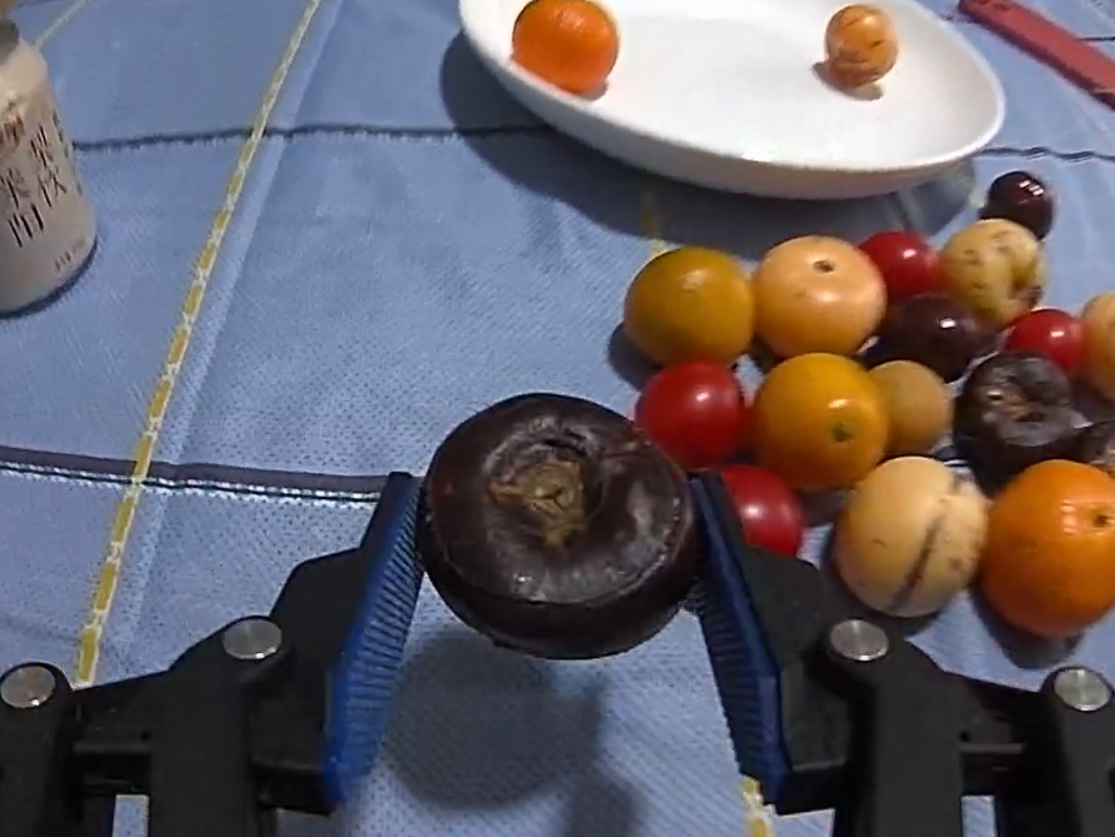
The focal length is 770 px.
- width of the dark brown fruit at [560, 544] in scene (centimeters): 3.8
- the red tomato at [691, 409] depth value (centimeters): 18.8
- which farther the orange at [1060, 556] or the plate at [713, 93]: plate
